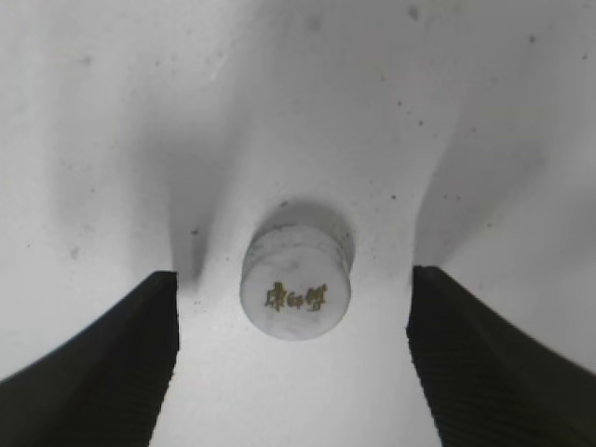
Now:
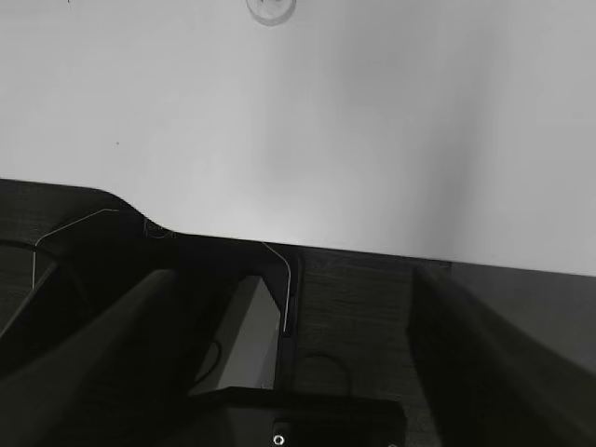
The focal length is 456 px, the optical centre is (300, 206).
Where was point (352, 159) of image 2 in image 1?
out of view
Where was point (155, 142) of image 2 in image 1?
out of view
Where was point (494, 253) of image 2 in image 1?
out of view
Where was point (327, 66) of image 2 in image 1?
[371, 395]
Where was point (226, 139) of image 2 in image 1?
out of view
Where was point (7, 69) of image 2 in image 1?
out of view
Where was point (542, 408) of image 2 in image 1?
on the gripper
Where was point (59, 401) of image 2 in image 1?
on the gripper
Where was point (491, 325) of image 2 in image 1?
on the gripper
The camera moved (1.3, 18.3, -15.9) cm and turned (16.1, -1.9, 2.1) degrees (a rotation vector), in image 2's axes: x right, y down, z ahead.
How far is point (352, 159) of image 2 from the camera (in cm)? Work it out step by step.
Match in image 1: out of view, so can't triangulate
Depth by eye: about 29.2 cm
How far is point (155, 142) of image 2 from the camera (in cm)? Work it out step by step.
Match in image 1: out of view, so can't triangulate
Depth by eye: about 29.7 cm
